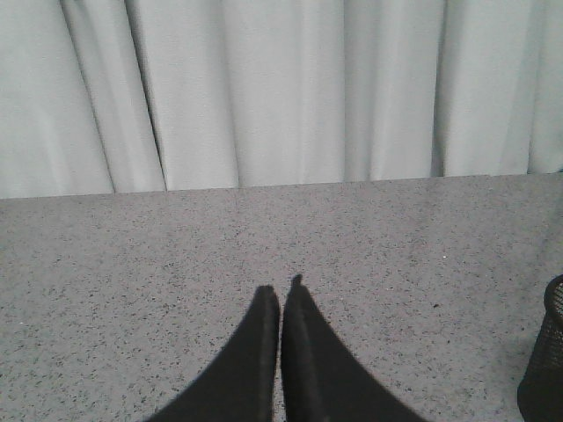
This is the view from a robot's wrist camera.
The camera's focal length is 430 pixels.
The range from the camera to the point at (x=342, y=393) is 0.068 meters.
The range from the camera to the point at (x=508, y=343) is 0.371 meters.
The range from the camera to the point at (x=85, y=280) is 0.448 meters.
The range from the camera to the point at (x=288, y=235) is 0.520 meters.
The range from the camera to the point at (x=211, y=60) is 0.554 meters.
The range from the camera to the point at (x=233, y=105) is 0.607 meters.
